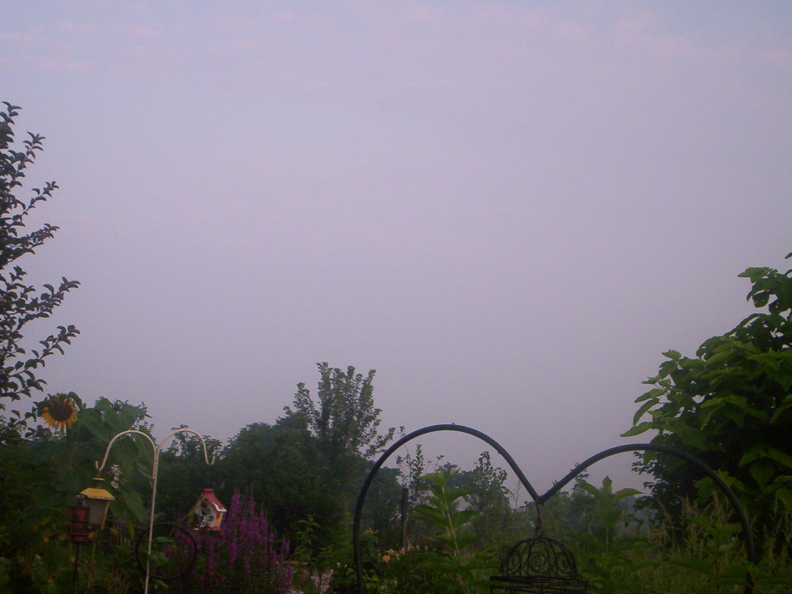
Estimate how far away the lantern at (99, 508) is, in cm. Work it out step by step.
Edge pixels: (96, 487), (96, 529)
True span ~ 20.7 cm
Apparent span = 529 - 487 = 42 px
Focal length ~ 1160 px
Depth = focal length * true span / apparent span = 1160 * 20.7 / 42 = 571.7 cm
